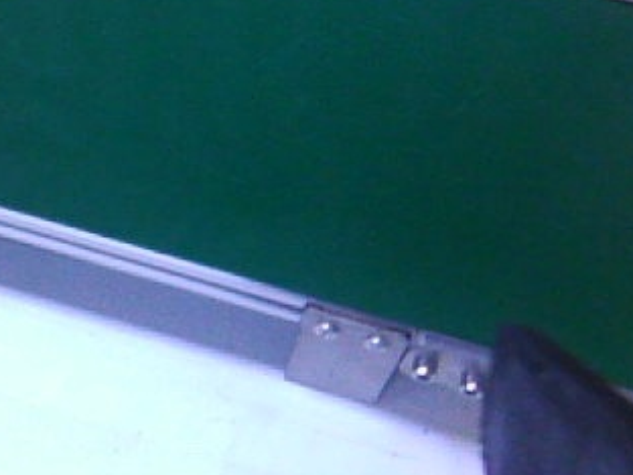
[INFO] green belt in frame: Yes.
